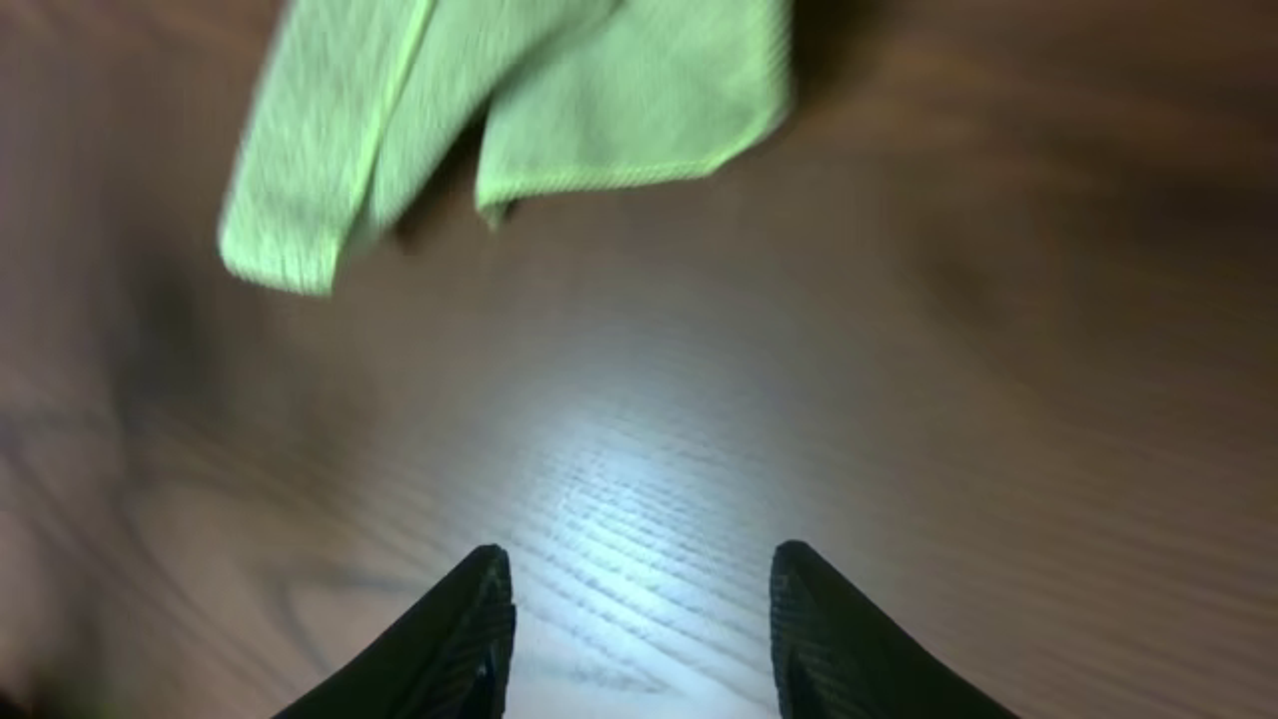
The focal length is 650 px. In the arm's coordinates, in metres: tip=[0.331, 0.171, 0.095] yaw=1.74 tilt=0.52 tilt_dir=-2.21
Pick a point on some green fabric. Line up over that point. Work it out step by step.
Green fabric: pixel (632, 88)
Where the gripper would land: (765, 452)
Offset right in the picture ≈ -0.041 m
Offset up in the picture ≈ 0.109 m
Picture right, in the arm's axes = (cos(yaw), sin(yaw)) = (cos(1.74), sin(1.74)) = (-0.168, 0.986)
Picture up, in the arm's axes = (-sin(yaw), cos(yaw)) = (-0.986, -0.168)
Move = offset right × picture right + offset up × picture up = -0.041 × (-0.168, 0.986) + 0.109 × (-0.986, -0.168) = (-0.101, -0.059) m
New position = tip + move = (0.331, 0.171) + (-0.101, -0.059) = (0.230, 0.112) m
Length of the move = √((-0.101)² + (-0.059)²) = 0.117 m
Already lined up (within 0.02 m)? 0.117 ≥ 0.02, so no
